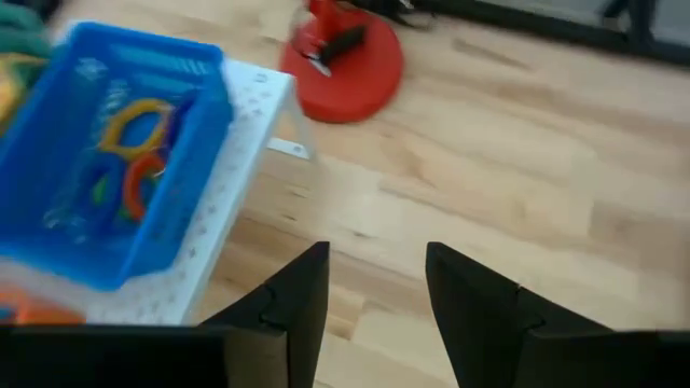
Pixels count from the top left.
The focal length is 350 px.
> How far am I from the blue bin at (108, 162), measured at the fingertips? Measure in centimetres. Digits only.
23.9
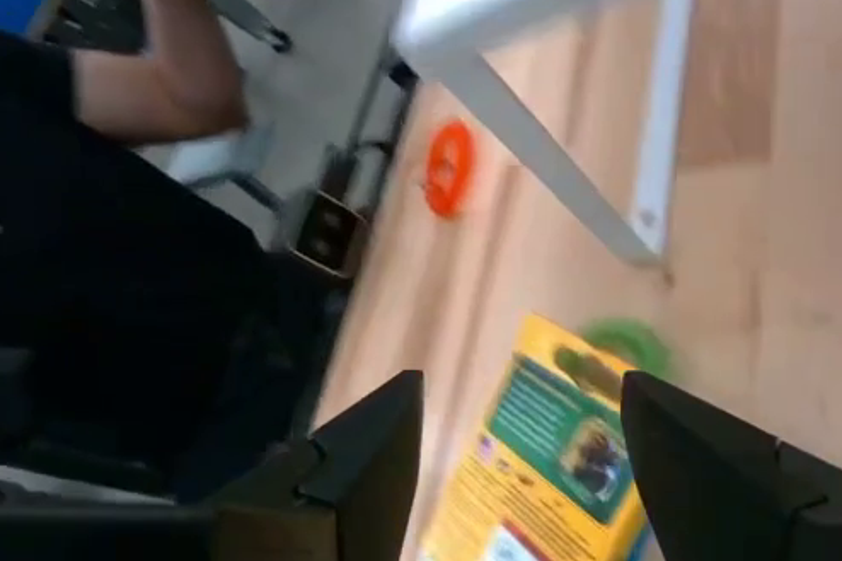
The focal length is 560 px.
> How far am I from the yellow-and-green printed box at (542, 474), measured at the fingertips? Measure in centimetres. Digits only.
9.5
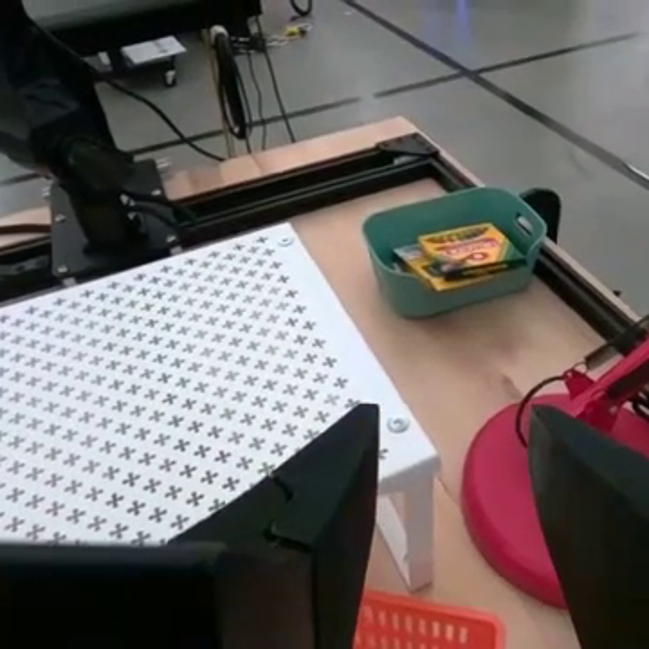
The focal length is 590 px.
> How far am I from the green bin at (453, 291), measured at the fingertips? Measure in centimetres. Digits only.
40.7
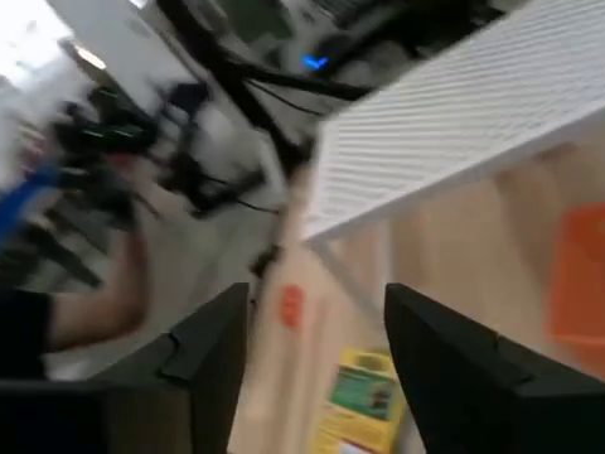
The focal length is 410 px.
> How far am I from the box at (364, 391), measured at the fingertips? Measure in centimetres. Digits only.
27.9
